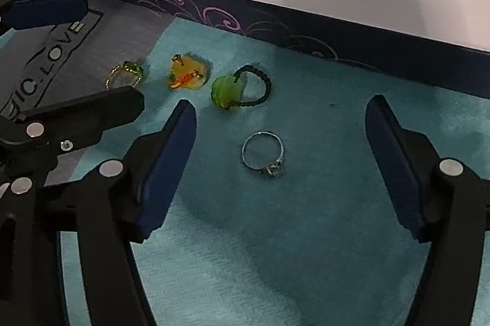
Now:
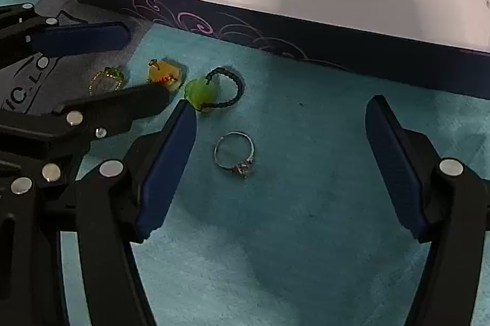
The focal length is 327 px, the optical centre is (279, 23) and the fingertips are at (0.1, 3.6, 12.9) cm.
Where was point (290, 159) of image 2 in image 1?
[321, 160]
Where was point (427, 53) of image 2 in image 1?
[456, 56]
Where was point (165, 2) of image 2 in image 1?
out of view
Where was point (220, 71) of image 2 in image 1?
[248, 69]
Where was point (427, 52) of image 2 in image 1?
[457, 55]
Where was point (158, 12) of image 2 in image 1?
[182, 6]
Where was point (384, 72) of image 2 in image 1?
[415, 74]
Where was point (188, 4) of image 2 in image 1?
out of view
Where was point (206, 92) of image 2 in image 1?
[234, 90]
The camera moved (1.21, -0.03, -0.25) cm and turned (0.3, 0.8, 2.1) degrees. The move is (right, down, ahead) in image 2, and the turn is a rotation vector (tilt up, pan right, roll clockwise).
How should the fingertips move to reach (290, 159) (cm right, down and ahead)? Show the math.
In image 1: (321, 160)
Lens distortion: too large to triangulate
Estimated depth ≈ 12.3 cm
Right of the camera ≈ 0.4 cm
Down from the camera ≈ 5.5 cm
From the fingertips = (right, down, depth) − fingertips = (0.4, 5.5, 12.3) − (0.1, 3.6, 12.9) = (0.3, 1.9, -0.6) cm
Is that point where the fingertips would close? maybe
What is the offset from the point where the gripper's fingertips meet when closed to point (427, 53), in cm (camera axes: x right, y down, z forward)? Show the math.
In image 1: (456, 56)
Lens distortion: too large to triangulate
Estimated depth ≈ 11.1 cm
Right of the camera ≈ 5.4 cm
Down from the camera ≈ 1.1 cm
From the fingertips = (right, down, depth) − fingertips = (5.4, 1.1, 11.1) − (0.1, 3.6, 12.9) = (5.3, -2.5, -1.8) cm
Is that point where the fingertips would close? no
